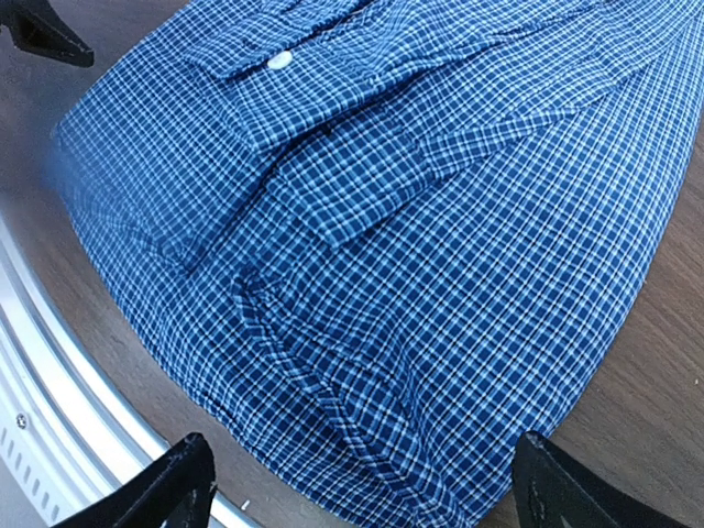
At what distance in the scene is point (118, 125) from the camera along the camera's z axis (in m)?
0.168

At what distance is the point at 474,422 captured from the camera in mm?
125

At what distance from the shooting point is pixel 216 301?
0.483 ft

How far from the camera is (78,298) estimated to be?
16.6cm

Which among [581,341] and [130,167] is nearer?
[581,341]

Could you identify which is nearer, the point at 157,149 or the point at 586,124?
the point at 586,124

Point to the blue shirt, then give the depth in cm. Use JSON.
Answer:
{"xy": [418, 253], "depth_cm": 14.4}

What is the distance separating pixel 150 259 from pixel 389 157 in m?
0.119

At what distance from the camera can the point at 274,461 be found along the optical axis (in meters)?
0.135

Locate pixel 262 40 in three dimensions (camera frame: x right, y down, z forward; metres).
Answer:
(-0.049, -0.114, 0.165)

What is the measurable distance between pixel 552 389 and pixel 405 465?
63 mm

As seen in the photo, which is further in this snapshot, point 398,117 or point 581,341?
point 398,117

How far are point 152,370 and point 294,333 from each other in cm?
8.3

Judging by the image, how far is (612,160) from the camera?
13.8 cm

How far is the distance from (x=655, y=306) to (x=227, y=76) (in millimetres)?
229

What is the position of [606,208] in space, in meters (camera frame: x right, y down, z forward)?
(0.107, -0.023, 0.134)

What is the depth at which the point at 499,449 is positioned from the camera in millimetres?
120

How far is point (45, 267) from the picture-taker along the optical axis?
17.3 centimetres
